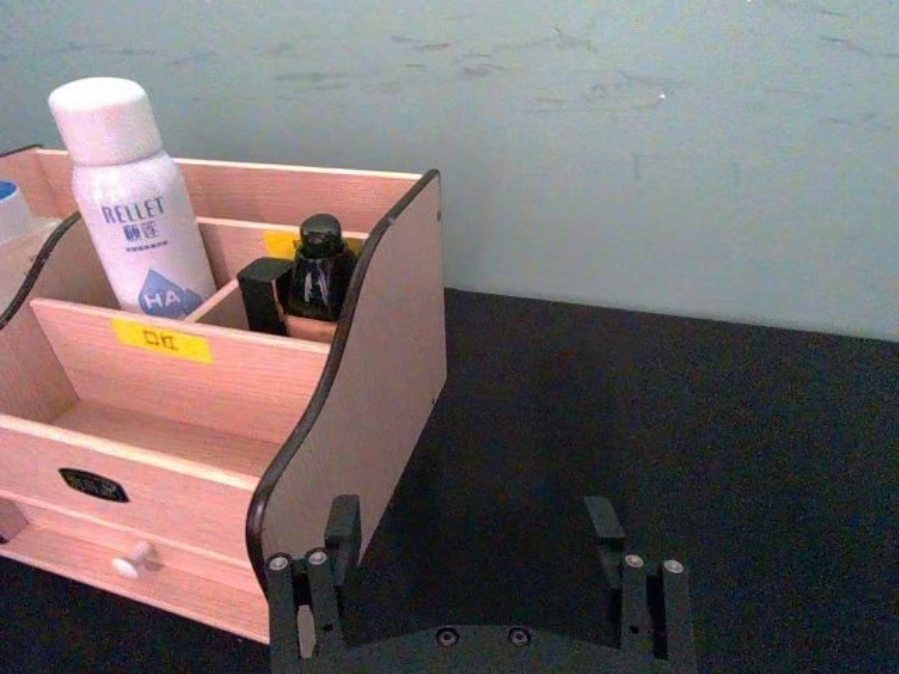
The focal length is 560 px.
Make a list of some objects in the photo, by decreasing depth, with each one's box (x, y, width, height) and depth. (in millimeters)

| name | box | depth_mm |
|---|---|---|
| white jar | [49, 77, 166, 242] | 227 |
| black glass bottle | [287, 213, 70, 109] | 222 |
| wooden desk organizer | [0, 147, 445, 495] | 187 |

